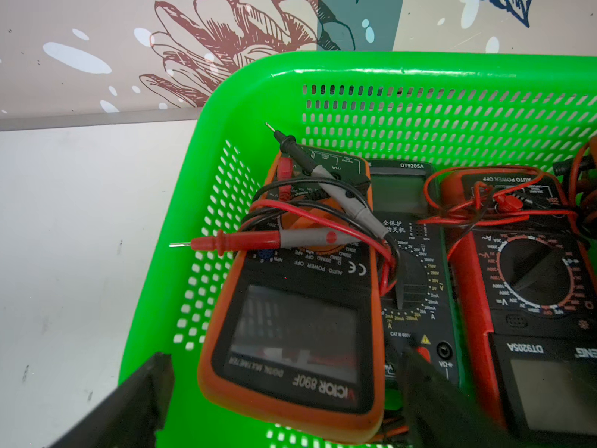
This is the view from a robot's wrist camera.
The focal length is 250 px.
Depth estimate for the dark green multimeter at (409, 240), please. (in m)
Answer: That's 0.201 metres.
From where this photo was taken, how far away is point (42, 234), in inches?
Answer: I'd say 9.7 inches.
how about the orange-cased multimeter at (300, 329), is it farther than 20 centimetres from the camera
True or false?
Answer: False.
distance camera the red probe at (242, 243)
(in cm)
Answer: 12.7 centimetres or so.
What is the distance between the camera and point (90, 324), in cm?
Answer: I'd say 21.3 centimetres.
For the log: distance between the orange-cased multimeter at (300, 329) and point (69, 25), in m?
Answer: Roughly 0.368 metres.
